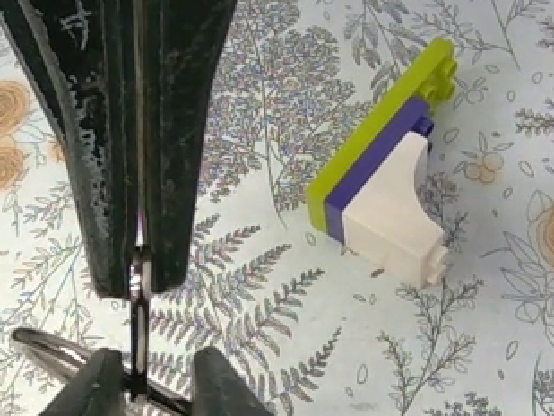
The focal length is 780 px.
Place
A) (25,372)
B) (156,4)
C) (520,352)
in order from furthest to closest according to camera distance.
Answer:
(25,372) → (520,352) → (156,4)

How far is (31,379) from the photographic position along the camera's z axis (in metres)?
0.342

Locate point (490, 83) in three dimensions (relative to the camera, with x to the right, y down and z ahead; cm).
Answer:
(9.8, -5.8, 38.9)

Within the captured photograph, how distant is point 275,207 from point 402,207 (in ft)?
0.224

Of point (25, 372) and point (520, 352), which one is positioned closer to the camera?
point (520, 352)

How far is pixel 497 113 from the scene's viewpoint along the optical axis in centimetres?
38.0

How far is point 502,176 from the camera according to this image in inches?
14.30

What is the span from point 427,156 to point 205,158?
4.26 inches

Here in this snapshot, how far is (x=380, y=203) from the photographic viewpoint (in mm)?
327

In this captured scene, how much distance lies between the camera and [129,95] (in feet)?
0.374

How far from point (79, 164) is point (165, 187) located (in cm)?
1.4

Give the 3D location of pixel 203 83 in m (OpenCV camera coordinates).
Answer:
(-0.011, -0.018, 0.115)

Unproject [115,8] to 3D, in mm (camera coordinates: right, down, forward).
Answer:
(-22, -27, 106)

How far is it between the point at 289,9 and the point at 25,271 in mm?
197

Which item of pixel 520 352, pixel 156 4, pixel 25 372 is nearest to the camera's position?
pixel 156 4

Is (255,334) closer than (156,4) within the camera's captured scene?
No

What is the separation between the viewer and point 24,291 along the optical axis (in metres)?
0.364

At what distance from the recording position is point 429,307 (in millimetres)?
337

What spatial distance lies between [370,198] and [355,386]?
0.255 feet

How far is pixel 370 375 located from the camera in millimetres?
325

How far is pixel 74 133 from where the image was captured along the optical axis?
0.375ft

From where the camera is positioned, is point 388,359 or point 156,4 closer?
point 156,4
